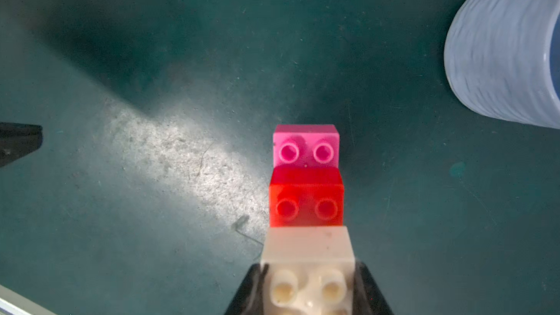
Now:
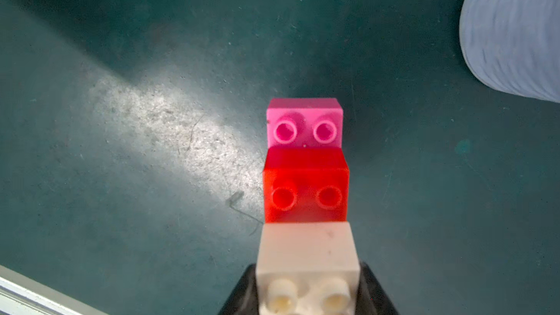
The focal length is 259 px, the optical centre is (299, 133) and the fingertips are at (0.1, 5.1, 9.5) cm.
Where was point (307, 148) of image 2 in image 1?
[308, 167]
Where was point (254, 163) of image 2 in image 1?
[259, 187]
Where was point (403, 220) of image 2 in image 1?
[403, 242]
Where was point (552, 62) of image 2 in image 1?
[522, 89]
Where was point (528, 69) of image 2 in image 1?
[505, 96]
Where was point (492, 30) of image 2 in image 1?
[471, 63]
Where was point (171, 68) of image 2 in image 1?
[186, 101]
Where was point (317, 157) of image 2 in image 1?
[317, 174]
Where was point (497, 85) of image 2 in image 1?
[482, 111]
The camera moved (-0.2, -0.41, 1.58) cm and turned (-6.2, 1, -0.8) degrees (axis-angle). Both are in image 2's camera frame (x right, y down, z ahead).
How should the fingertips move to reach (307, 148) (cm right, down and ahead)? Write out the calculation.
Match in image 1: (308, 167)
Lens distortion: small
With the camera's turn undone = (308, 167) rotated by (6.2, -1, 0.8) degrees = (303, 139)
Shift in y = 139 - 148 = -9 px, too small to triangulate
Estimated depth ~ 11.2 cm
Right of the camera = (x - centre x) * depth / focal length = (307 - 299) * 11.2 / 259 = 0.3 cm
Down from the camera = (y - centre y) * depth / focal length = (148 - 133) * 11.2 / 259 = 0.6 cm
From the fingertips = (right, down, depth) - fingertips = (0.3, 0.6, 11.2) - (0.1, 5.1, 9.5) = (0.2, -4.5, 1.7) cm
If I closed now, would that point be between the fingertips? no
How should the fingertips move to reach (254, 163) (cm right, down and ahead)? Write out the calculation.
Match in image 1: (259, 187)
Lens distortion: small
With the camera's turn undone = (259, 187) rotated by (6.2, -1, 0.8) degrees = (254, 158)
Shift in y = 158 - 163 = -5 px, too small to triangulate
Estimated depth ~ 22.2 cm
Right of the camera ~ -3.8 cm
Down from the camera ~ 2.3 cm
From the fingertips = (right, down, depth) - fingertips = (-3.8, 2.3, 22.2) - (0.1, 5.1, 9.5) = (-3.9, -2.8, 12.7) cm
If I closed now, would that point be between the fingertips? no
